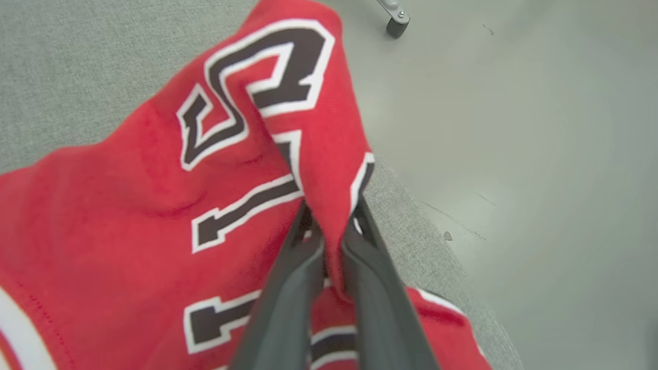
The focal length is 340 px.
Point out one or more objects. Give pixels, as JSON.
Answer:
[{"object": "garment", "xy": [155, 200]}]

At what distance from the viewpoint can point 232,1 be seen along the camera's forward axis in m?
0.268

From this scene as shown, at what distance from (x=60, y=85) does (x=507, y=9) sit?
4.017 ft

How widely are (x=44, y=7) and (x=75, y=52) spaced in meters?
0.051

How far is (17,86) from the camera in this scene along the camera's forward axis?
18.3 cm

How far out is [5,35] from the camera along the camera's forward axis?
196 millimetres

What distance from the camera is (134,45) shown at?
8.61 inches

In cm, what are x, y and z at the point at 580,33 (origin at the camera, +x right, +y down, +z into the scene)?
(89.6, -53.9, 118.2)

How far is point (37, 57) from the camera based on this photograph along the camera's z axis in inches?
7.67

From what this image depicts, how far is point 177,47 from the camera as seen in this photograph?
229mm

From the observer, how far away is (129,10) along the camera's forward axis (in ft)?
0.764

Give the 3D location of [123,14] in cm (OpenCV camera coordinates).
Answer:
(-14.7, -12.2, 22.9)

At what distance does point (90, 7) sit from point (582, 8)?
5.363 feet

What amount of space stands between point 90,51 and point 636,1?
6.637 feet

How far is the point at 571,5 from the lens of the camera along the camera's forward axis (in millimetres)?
1250
